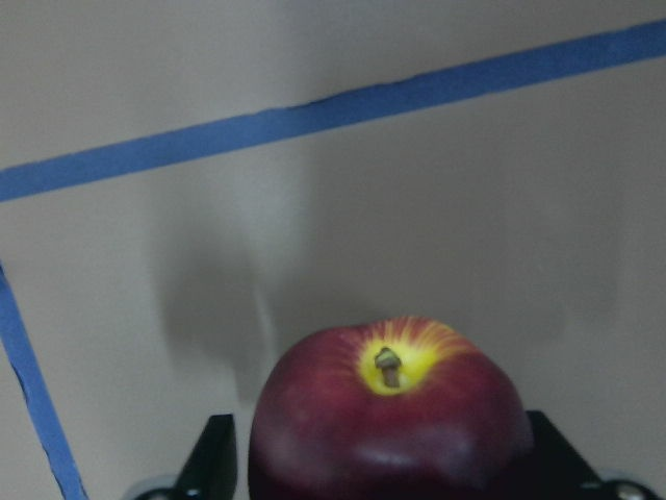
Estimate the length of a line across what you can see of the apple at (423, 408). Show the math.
Physical size ≈ 7.5 cm
Endpoints: (256, 408), (523, 408)
Size in pixels = 523 − 256 = 267 px
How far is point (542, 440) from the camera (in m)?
0.127
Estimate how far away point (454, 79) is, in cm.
14.7
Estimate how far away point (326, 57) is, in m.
0.145
